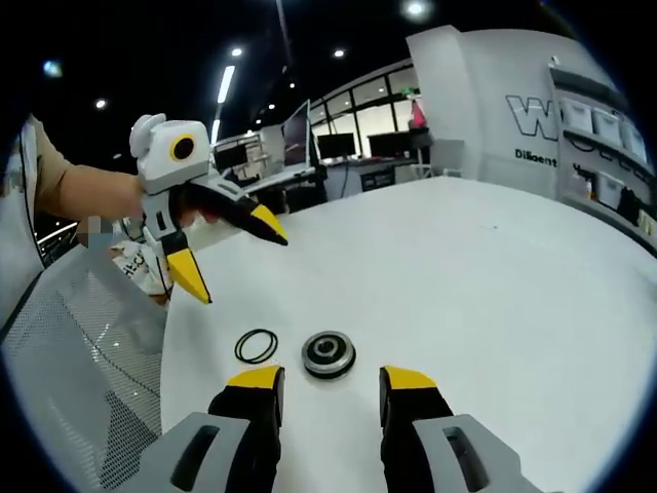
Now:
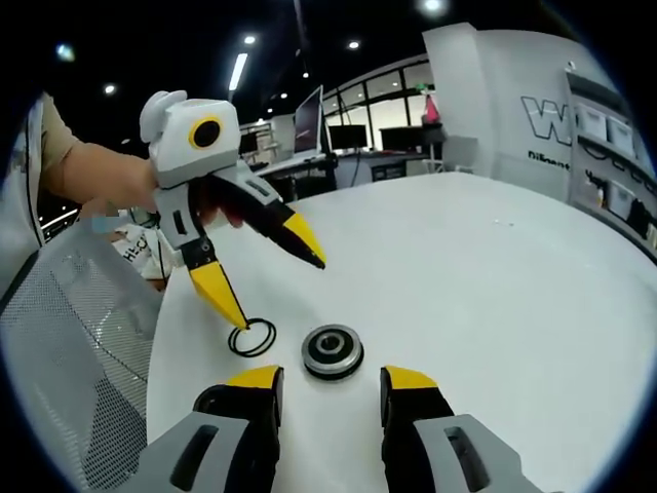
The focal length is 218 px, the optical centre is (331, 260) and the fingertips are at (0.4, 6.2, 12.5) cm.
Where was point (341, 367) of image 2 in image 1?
[336, 367]
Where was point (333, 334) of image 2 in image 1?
[328, 339]
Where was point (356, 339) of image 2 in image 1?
[348, 342]
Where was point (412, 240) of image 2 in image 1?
[400, 249]
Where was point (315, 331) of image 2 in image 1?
[313, 337]
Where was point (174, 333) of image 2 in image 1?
[182, 346]
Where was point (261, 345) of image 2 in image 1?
[264, 353]
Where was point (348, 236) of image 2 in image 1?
[339, 247]
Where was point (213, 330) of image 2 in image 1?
[219, 341]
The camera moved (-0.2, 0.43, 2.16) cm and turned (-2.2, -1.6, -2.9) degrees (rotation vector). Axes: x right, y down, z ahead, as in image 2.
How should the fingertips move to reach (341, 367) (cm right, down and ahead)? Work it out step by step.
In image 1: (336, 367)
Lens distortion: too large to triangulate
Estimated depth ≈ 12.8 cm
Right of the camera ≈ 0.7 cm
Down from the camera ≈ 6.8 cm
From the fingertips = (right, down, depth) - fingertips = (0.7, 6.8, 12.8) - (0.4, 6.2, 12.5) = (0.3, 0.6, 0.3) cm
Between the fingers? yes
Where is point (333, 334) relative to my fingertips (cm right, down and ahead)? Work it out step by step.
In image 1: (328, 339)
Lens distortion: small
With the camera's turn undone = (328, 339) rotated by (2.2, 1.6, 2.9) degrees = (330, 330)
Disparity in y = 330 - 334 = -4 px, too small to triangulate
Estimated depth ≈ 14.9 cm
Right of the camera ≈ 0.2 cm
Down from the camera ≈ 5.2 cm
From the fingertips = (right, down, depth) - fingertips = (0.2, 5.2, 14.9) - (0.4, 6.2, 12.5) = (-0.2, -1.0, 2.4) cm
Between the fingers? no
